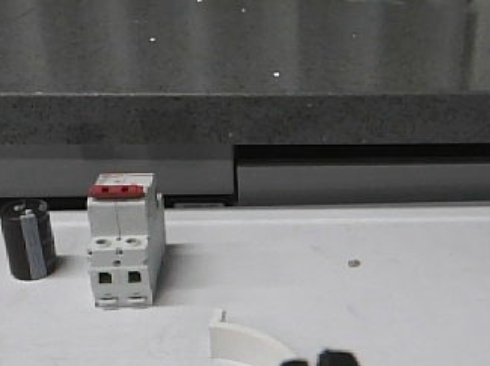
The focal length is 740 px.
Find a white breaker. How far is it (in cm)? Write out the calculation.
Position in the image: (122, 246)
Edge pixels: (125, 173), (125, 306)
Apparent span = 306 − 173 = 133 px
Actual span ≈ 8.1 cm
Distance from the camera = focal length × actual span / apparent span = 740 × 8.1 / 133 = 45.1 cm
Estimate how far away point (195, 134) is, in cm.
53.3
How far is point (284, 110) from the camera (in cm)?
52.7
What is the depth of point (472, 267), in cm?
50.0
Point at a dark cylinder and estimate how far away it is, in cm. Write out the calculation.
Position in the image: (24, 240)
Edge pixels: (20, 201), (37, 279)
Apparent span = √((37 − 20)² + (279 − 201)²) = 80 px
Actual span ≈ 5.1 cm
Distance from the camera = focal length × actual span / apparent span = 740 × 5.1 / 80 = 47.2 cm
